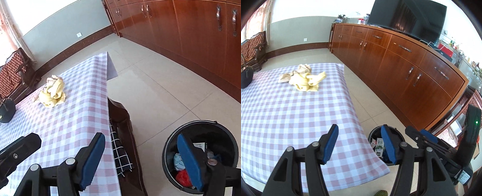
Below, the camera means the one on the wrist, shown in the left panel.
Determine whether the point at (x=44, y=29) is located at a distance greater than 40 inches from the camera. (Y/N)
Y

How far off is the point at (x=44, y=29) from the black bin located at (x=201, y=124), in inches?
110.3 inches

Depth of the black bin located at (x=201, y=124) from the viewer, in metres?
0.376 metres

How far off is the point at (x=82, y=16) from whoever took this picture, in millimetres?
2146 millimetres

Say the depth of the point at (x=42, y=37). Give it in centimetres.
209.5 centimetres

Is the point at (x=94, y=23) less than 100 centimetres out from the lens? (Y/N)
N

